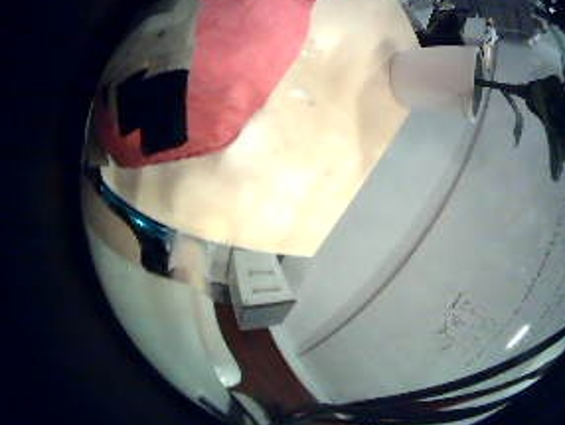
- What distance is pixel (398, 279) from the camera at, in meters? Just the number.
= 0.574
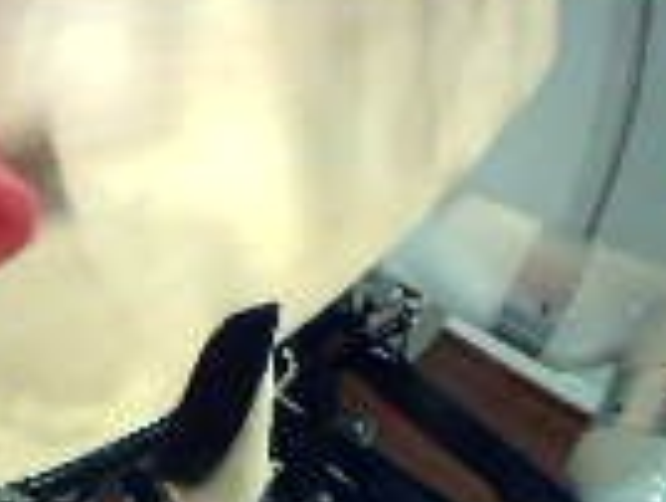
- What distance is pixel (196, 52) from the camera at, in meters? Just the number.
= 0.094
